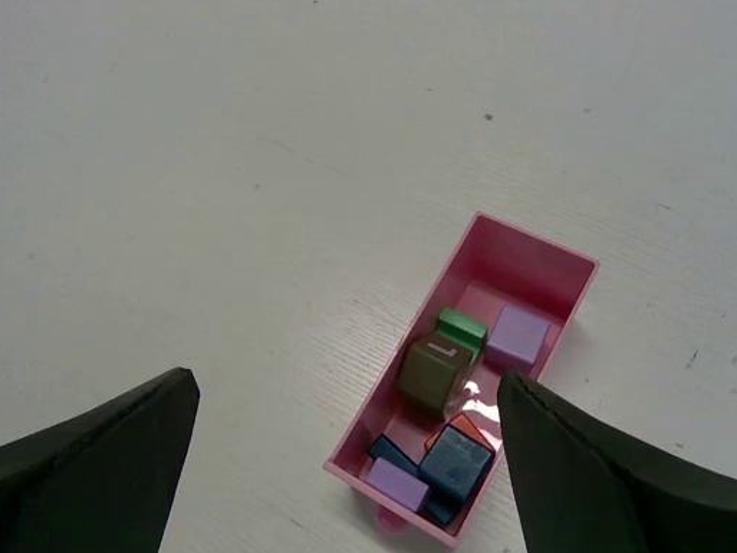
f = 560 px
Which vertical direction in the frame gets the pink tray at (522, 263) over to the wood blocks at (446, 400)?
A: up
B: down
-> B
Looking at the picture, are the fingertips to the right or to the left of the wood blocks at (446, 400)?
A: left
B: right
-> A
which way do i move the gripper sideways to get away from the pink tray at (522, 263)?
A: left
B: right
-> A
